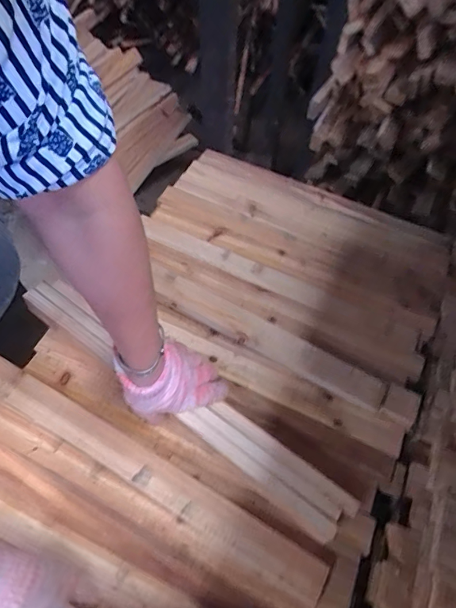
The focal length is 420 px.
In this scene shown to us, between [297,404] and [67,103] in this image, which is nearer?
[67,103]

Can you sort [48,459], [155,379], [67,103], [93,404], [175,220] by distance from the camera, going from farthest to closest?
[175,220], [93,404], [48,459], [155,379], [67,103]

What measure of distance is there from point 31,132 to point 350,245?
0.63 meters

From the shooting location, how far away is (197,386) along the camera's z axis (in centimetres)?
54.6

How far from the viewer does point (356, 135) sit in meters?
1.08

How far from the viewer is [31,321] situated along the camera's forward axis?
868 mm

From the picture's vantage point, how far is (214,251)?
2.392 feet

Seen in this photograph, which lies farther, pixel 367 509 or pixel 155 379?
pixel 367 509

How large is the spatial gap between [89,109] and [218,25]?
57.6cm

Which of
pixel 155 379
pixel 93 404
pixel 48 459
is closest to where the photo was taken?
pixel 155 379

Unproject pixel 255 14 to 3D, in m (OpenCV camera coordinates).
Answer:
(0.115, -1.209, 1.766)

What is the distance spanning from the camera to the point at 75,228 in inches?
12.57

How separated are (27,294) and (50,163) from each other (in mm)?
410

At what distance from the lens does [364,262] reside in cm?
74.2

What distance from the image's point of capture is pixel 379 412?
0.58 metres

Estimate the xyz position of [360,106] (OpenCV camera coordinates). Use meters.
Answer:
(0.316, -0.473, 1.013)

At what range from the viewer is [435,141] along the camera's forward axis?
1.02 meters

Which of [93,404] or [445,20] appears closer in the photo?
[93,404]

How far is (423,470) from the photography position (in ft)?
1.82

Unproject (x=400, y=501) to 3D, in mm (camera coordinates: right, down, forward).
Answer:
(228, 261, 556)

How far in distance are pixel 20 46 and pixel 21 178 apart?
0.232 ft

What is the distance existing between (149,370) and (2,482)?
0.25 m

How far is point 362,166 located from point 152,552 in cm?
103.0
